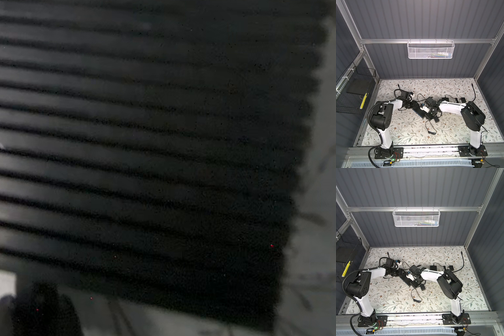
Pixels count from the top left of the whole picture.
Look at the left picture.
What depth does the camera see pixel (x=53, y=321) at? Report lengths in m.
0.09 meters.

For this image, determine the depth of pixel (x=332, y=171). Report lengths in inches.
4 inches.

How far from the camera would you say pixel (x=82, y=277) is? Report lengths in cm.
7 centimeters.

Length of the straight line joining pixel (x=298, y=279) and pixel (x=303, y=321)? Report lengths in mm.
8 millimeters.

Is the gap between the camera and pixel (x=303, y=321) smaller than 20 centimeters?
Yes.

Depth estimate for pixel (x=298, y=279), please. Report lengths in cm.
10 centimeters.

